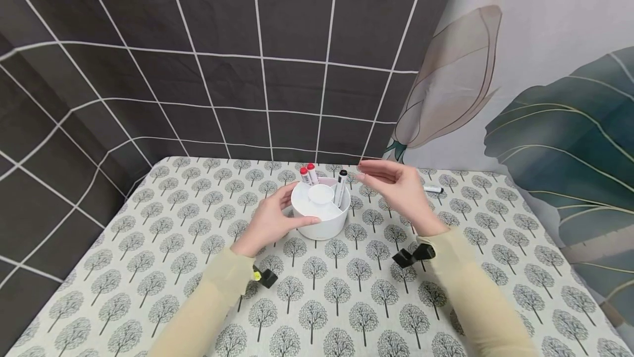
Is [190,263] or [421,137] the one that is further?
[421,137]

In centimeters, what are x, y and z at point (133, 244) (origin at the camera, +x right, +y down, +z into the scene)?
(-38.0, 15.6, 49.0)

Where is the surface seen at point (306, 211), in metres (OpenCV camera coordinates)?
(-0.013, 0.071, 0.440)

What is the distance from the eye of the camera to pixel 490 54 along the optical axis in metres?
0.418

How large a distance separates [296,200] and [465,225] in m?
0.400

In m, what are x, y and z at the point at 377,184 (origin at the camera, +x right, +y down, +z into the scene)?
(0.107, 0.011, 0.389)

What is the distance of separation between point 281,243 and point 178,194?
0.989 feet

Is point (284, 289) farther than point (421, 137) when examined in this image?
No

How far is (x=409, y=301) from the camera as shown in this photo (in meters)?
0.428

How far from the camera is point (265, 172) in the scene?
0.647 metres

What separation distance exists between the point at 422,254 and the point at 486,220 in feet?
1.010

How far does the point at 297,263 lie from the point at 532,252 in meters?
0.498

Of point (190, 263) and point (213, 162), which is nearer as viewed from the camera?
point (190, 263)

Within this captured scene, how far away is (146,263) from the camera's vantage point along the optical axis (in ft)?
1.522

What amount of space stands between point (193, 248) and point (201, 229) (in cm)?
4.7

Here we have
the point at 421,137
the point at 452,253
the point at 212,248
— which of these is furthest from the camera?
the point at 421,137

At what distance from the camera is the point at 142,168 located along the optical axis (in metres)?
0.655

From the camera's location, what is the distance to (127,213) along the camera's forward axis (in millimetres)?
540

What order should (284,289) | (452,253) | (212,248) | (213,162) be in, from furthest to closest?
(213,162) → (212,248) → (284,289) → (452,253)

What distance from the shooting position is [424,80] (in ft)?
1.611

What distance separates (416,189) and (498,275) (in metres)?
0.288

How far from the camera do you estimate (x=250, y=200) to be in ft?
1.910

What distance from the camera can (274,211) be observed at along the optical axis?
0.421m
